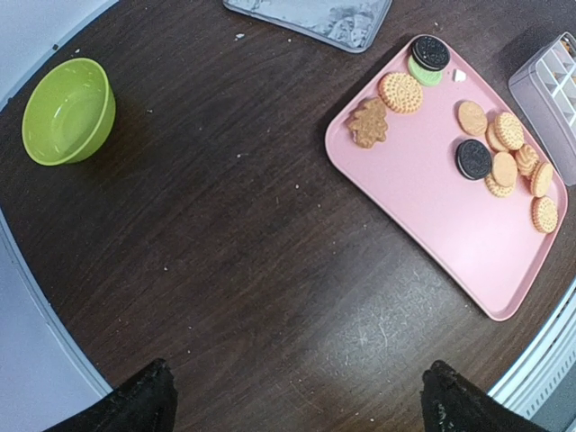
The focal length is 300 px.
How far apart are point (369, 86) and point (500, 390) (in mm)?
413

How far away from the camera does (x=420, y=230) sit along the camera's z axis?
292 millimetres

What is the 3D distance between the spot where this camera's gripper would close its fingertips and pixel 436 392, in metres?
0.046

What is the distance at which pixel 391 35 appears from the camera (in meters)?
0.301

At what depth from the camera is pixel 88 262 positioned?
26.7 centimetres

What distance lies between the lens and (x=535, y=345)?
306mm

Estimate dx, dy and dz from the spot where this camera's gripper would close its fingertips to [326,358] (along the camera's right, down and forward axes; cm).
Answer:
(3.0, 8.0, 19.0)

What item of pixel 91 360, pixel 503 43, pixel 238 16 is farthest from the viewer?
pixel 503 43

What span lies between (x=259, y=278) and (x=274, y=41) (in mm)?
251

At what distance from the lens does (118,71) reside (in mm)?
275

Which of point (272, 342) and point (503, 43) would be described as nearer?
point (272, 342)

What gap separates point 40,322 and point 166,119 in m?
0.286

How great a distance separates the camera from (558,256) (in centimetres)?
31.2

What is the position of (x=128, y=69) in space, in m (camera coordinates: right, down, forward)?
(-0.189, -0.176, 0.276)

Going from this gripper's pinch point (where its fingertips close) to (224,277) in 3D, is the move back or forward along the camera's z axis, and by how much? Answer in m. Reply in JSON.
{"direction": "forward", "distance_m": 0.185}

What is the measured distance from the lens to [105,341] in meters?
0.265

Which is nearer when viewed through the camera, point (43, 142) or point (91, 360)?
point (43, 142)

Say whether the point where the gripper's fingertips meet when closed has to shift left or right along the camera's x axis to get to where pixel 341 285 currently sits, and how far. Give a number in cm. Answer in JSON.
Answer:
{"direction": "right", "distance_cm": 4.3}

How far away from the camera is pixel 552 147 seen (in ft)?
0.990

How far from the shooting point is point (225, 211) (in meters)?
0.280

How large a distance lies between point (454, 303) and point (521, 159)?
0.627 ft

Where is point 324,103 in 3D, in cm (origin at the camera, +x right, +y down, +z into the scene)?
(2.9, -12.5, 29.1)

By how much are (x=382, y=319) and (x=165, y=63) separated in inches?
14.06

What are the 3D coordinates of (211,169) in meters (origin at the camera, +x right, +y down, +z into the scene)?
(-0.080, -0.054, 0.281)

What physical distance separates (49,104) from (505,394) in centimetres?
66.3

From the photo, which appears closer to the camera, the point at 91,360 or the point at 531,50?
the point at 91,360

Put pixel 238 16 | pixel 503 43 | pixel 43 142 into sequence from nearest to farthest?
pixel 43 142 < pixel 238 16 < pixel 503 43
